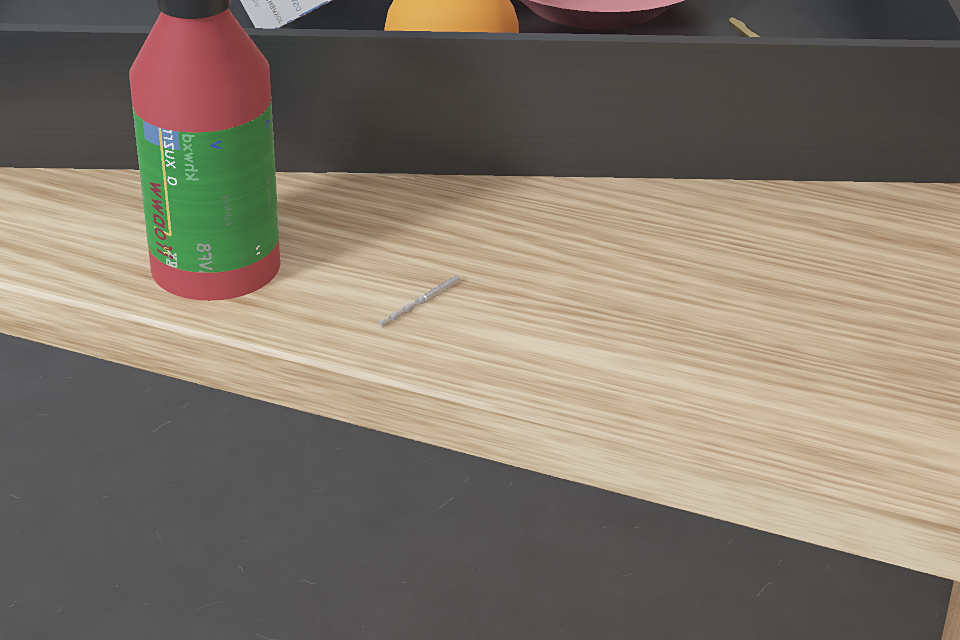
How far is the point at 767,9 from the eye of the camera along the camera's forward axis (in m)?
1.007

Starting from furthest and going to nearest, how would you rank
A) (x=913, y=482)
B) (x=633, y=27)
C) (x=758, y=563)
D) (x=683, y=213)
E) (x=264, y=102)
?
(x=758, y=563), (x=633, y=27), (x=683, y=213), (x=264, y=102), (x=913, y=482)

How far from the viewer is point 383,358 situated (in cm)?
71.1

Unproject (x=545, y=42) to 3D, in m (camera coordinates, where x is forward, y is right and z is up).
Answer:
(0.800, 0.031, 0.133)

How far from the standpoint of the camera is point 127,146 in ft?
2.727

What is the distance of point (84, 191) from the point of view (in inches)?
32.30

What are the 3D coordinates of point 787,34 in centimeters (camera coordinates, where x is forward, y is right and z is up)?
(97.9, 18.1, 16.8)

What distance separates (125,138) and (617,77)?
0.245 meters

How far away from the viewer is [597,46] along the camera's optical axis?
80.1cm

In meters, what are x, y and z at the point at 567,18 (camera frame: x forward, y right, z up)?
(0.969, 0.051, 0.175)

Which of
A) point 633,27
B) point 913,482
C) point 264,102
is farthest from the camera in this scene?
point 633,27

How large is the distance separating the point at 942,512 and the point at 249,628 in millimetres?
944

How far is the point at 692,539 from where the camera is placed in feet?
5.200

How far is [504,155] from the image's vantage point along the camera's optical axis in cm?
83.5

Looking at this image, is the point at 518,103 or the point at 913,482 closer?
the point at 913,482

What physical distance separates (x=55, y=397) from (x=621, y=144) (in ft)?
3.485

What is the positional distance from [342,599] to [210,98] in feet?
2.920

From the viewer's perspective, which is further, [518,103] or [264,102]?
[518,103]

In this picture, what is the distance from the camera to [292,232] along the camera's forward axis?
793mm

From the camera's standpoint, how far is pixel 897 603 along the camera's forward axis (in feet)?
4.986

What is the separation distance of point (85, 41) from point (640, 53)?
10.49 inches

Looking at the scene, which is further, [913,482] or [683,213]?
[683,213]

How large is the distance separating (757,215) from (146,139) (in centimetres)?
29.8
